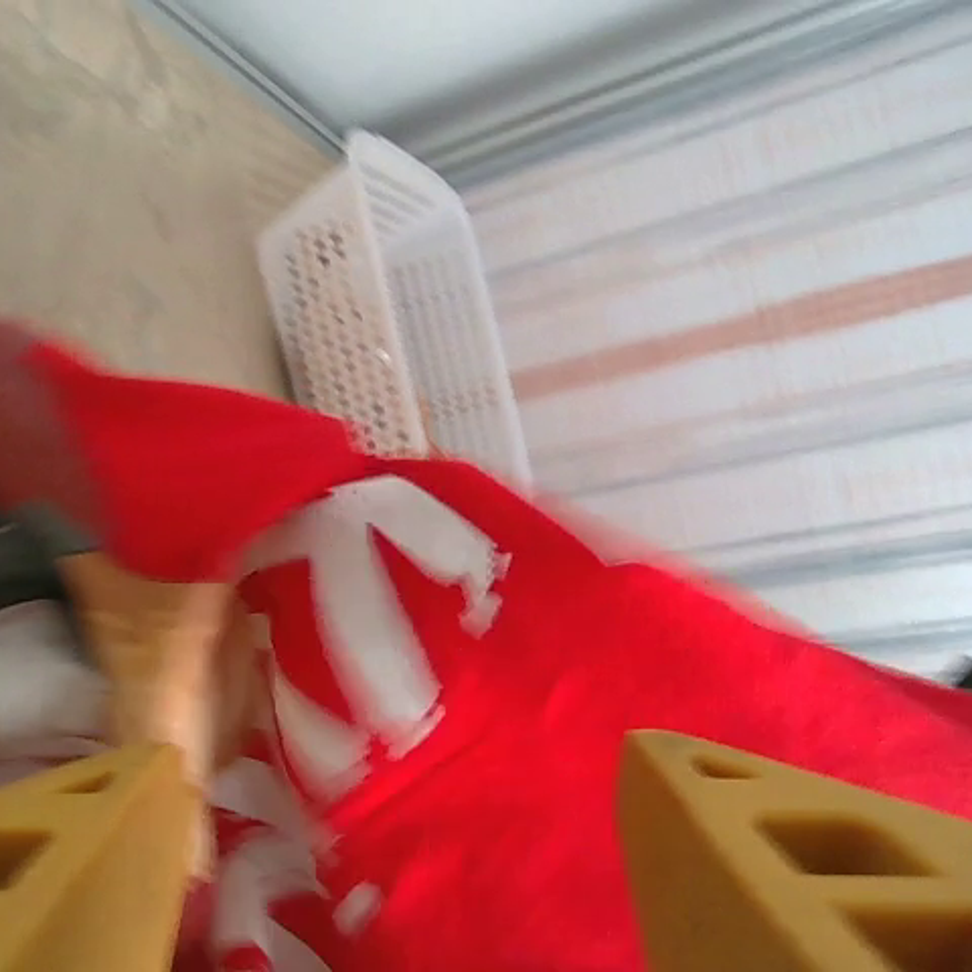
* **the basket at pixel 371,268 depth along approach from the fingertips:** 44 centimeters
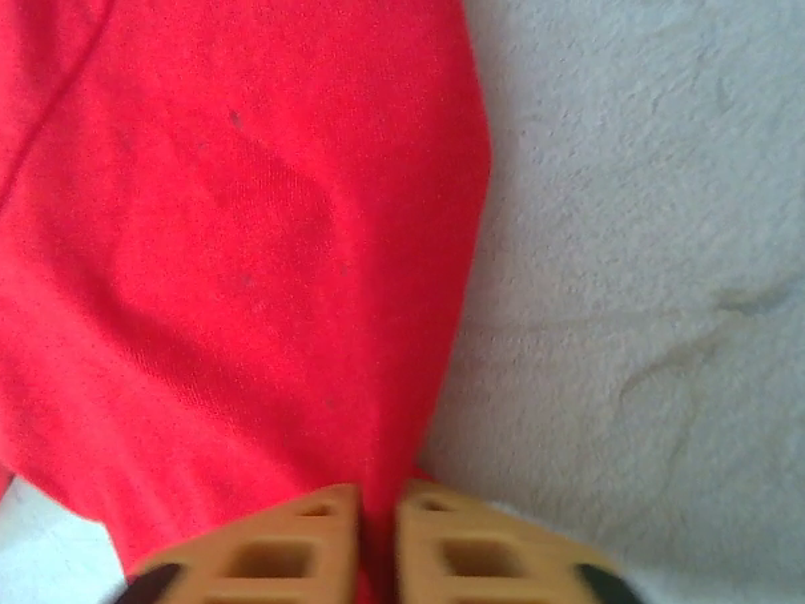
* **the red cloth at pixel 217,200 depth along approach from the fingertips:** 3 centimeters
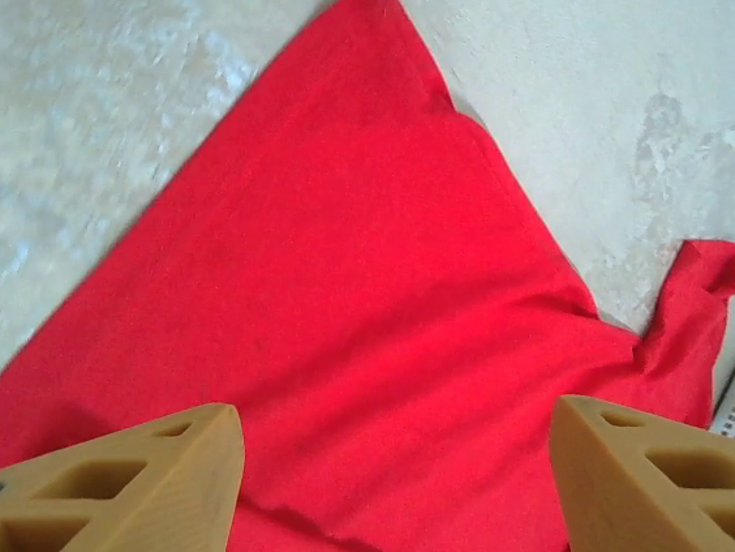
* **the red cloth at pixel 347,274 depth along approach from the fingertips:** 13 centimeters
